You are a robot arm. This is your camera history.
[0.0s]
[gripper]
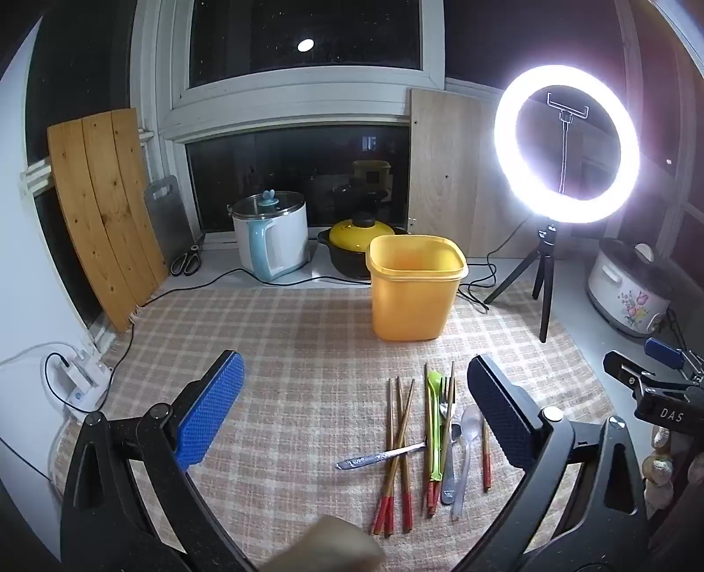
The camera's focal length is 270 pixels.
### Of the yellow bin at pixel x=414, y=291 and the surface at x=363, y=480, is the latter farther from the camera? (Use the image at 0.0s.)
no

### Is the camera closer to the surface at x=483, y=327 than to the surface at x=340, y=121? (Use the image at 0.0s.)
yes

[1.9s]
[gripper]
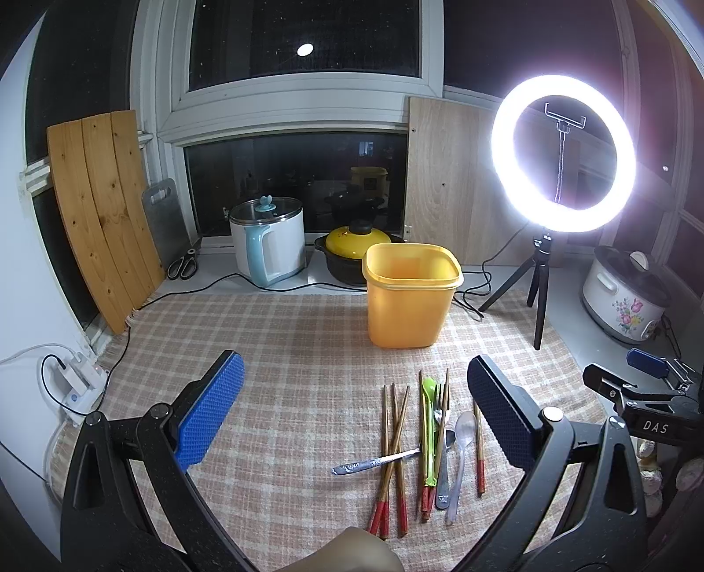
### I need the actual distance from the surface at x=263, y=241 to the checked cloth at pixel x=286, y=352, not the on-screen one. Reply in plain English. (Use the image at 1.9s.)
About 0.227 m.

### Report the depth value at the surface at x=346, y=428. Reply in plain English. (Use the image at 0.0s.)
Approximately 0.302 m.

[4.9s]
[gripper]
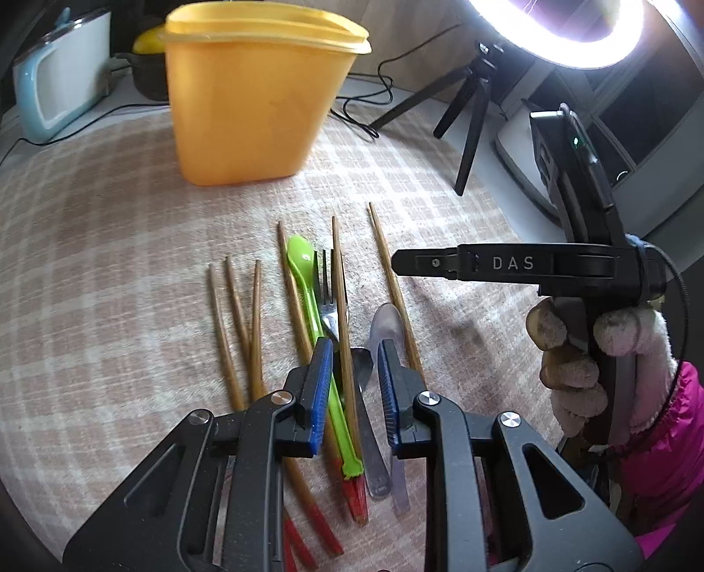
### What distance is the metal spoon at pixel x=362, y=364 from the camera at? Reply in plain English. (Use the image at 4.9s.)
It's roughly 0.176 m from the lens.

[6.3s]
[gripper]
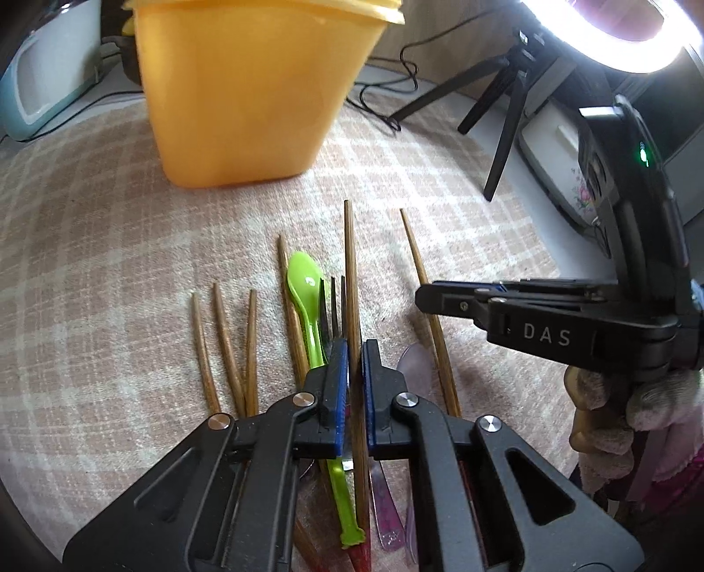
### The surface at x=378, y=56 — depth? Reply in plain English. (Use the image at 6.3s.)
The depth is 0.346 m.

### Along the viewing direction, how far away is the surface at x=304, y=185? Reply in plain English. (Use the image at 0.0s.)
The depth is 0.685 m.

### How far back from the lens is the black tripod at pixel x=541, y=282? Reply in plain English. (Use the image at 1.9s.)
Its depth is about 0.398 m.

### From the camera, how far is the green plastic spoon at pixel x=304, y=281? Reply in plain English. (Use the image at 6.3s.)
0.151 m from the camera.

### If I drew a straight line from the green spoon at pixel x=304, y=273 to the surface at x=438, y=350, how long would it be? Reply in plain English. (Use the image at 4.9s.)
Straight line: 0.121 m.

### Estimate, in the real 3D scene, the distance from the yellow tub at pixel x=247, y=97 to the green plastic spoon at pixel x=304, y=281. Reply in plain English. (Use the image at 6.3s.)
approx 0.105 m

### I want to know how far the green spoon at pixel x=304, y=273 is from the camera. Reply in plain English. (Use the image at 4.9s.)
Its depth is about 0.186 m.

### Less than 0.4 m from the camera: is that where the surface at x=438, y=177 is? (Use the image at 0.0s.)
no

